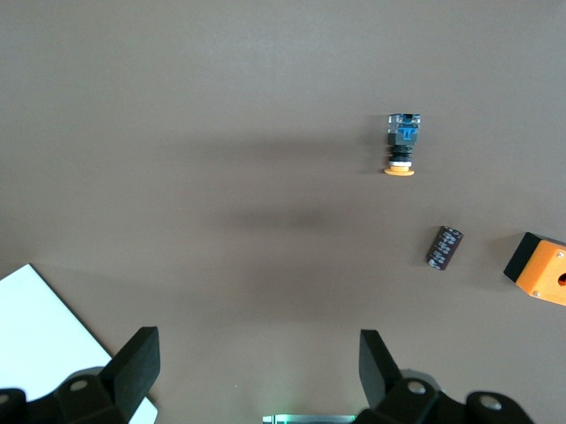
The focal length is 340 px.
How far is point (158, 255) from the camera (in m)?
0.531
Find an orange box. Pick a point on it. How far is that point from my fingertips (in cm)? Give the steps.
Where the fingertips would meet: at (262, 337), depth ≈ 16.4 cm
Orange box: at (539, 269), depth ≈ 47.9 cm
Ahead = object depth - fingertip depth = 47.9 - 16.4 = 31.5 cm
Right of the fingertips ≈ 36.9 cm
Down from the fingertips ≈ 2.0 cm
Distance = sqrt(ahead^2 + right^2 + down^2) = sqrt(31.5^2 + 36.9^2 + 2.0^2) = 48.6 cm
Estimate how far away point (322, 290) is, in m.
0.552
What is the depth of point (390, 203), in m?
0.502
